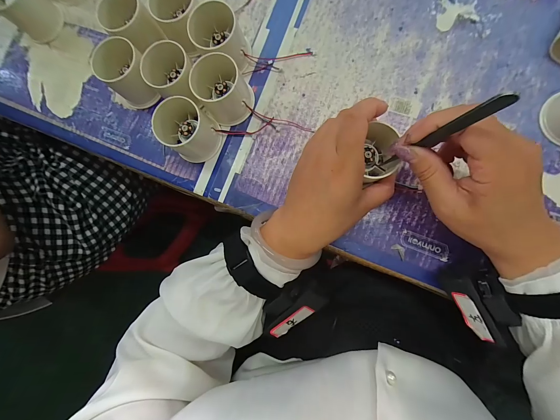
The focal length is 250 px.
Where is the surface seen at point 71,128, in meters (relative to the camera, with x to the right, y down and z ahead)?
(-0.264, -0.103, 0.322)

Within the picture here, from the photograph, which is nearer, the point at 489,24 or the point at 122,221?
the point at 489,24

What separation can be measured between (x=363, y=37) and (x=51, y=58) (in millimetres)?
396

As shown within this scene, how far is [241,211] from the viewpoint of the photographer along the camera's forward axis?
0.284 m

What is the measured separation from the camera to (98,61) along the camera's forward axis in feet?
0.883

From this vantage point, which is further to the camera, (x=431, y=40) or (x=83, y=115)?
(x=83, y=115)

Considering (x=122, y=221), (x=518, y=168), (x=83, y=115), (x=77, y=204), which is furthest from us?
(x=122, y=221)

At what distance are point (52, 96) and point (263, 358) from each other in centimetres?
42.3

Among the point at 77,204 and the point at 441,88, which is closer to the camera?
the point at 441,88

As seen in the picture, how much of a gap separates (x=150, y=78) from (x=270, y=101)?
0.438 feet

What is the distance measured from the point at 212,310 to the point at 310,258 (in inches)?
4.02

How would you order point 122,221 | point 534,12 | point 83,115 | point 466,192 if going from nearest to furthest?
1. point 466,192
2. point 534,12
3. point 83,115
4. point 122,221

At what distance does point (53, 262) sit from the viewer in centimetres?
45.4

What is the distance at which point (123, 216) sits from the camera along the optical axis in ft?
1.670

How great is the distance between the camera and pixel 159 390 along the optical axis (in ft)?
0.704

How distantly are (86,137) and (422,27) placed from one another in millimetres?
411

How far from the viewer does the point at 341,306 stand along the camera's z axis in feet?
0.948

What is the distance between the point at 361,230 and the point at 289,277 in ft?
0.306

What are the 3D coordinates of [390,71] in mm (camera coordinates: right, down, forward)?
(119, -150, 275)

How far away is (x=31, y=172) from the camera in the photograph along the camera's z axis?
445 mm

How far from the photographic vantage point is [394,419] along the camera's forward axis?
0.581 feet

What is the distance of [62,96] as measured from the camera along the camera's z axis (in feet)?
1.070

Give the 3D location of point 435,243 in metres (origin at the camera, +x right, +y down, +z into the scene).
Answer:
(0.155, 0.033, 0.254)
